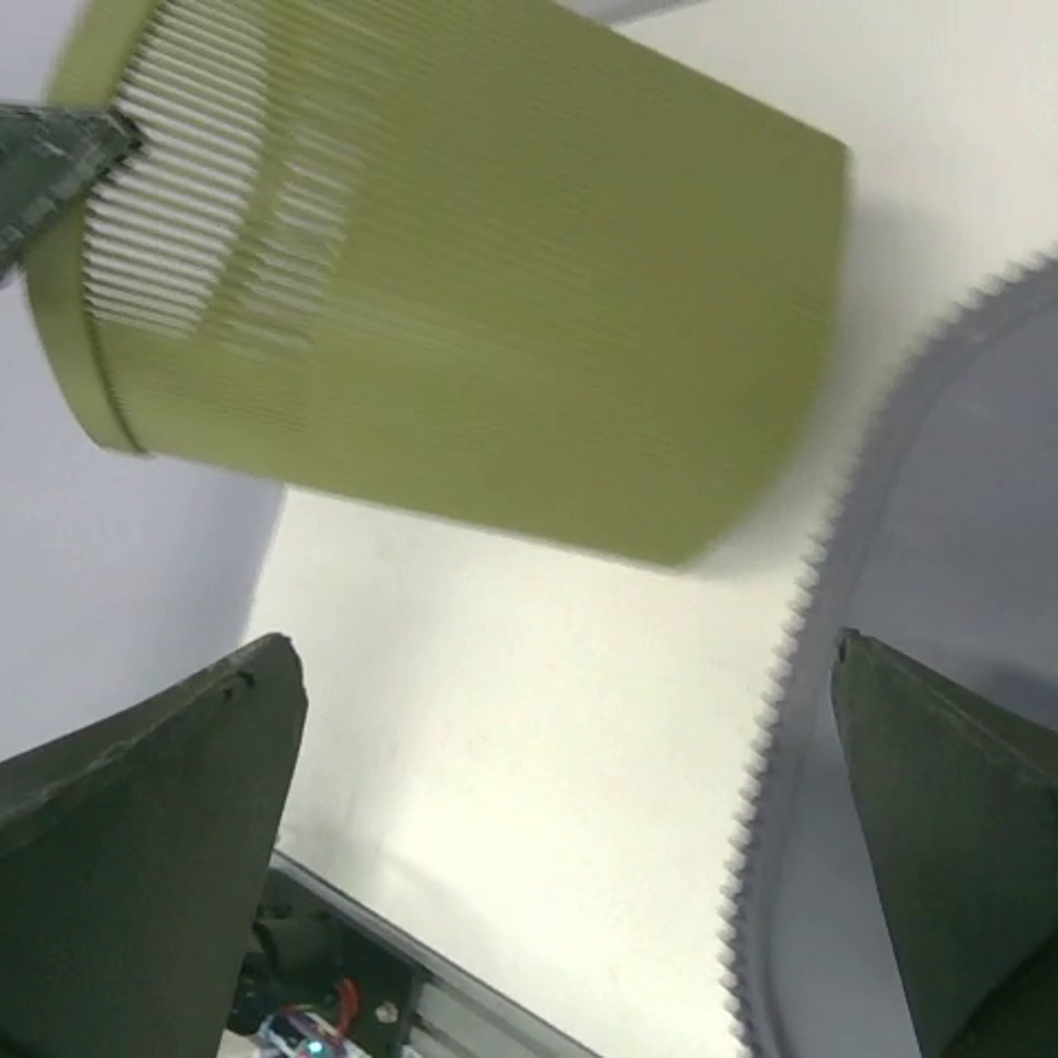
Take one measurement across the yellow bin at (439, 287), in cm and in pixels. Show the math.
Real size: about 29.9 cm
Edge pixels: (113, 178), (831, 330)
Size in pixels = sqrt((831 - 113)^2 + (330 - 178)^2) = 734 px
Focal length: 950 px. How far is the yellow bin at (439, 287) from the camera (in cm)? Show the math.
Distance = focal length * real size / size in pixels = 950 * 29.9 / 734 = 38.7 cm
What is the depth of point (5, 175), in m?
0.30
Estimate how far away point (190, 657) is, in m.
0.94
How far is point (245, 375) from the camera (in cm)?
37.1
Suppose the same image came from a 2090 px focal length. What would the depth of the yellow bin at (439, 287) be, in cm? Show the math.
Distance = focal length * real size / size in pixels = 2090 * 29.9 / 734 = 85.1 cm
